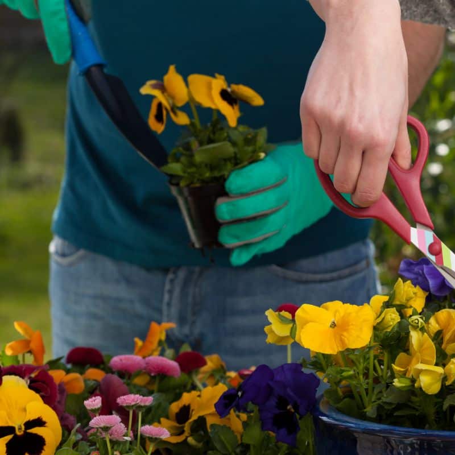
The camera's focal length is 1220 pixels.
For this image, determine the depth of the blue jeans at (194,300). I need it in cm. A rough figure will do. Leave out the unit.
152

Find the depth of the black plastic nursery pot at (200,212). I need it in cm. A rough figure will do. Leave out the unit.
131

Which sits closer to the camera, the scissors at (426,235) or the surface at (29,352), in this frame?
scissors at (426,235)

